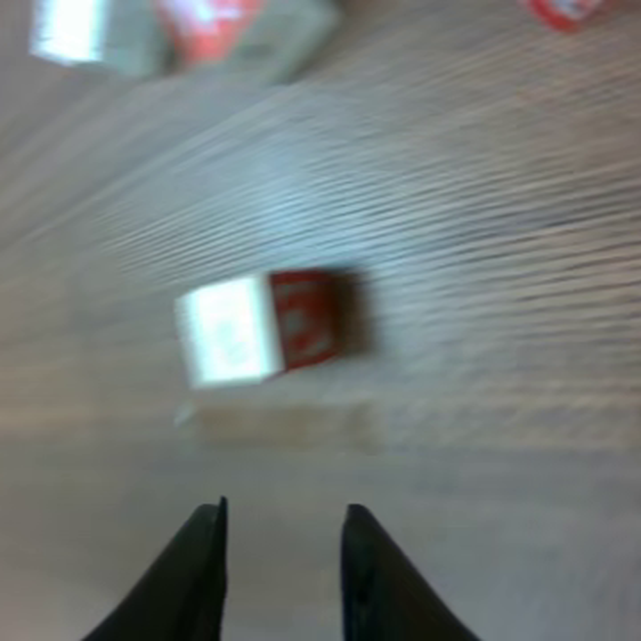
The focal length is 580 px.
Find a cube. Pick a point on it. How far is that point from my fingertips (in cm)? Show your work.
Where the fingertips would meet: pixel (281, 531), depth ≈ 9.5 cm
Cube: pixel (255, 319), depth ≈ 16.4 cm
Forward = object depth − fingertip depth = 16.4 − 9.5 = 6.9 cm
Right of the fingertips ≈ -0.8 cm
Down from the fingertips ≈ -3.5 cm
Distance = √(forward² + right² + down²) = √(6.9² + (-0.8)² + (-3.5)²) = 7.8 cm
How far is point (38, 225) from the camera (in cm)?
29.0
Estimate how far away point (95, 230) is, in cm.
25.9
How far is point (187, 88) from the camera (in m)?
0.212
